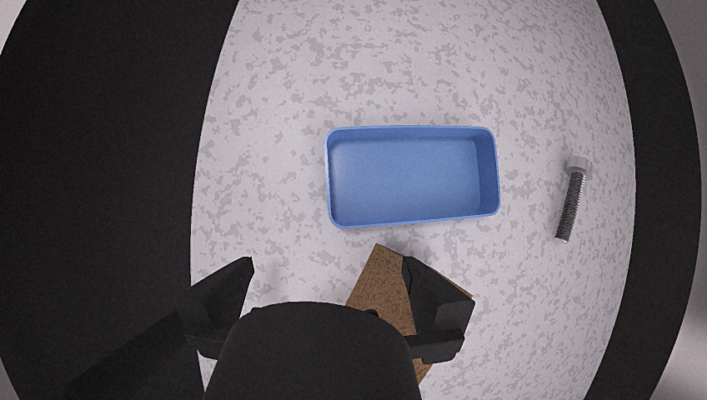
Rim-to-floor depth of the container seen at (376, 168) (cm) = 3
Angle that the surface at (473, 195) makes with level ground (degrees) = 0
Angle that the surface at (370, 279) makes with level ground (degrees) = 53
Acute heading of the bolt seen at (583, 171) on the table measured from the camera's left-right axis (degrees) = 66
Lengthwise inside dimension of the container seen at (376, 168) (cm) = 12
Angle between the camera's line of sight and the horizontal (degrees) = 86
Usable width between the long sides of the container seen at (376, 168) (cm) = 6
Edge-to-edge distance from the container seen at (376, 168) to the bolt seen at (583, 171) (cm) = 8
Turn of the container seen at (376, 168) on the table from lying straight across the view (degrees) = 4
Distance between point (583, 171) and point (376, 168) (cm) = 20
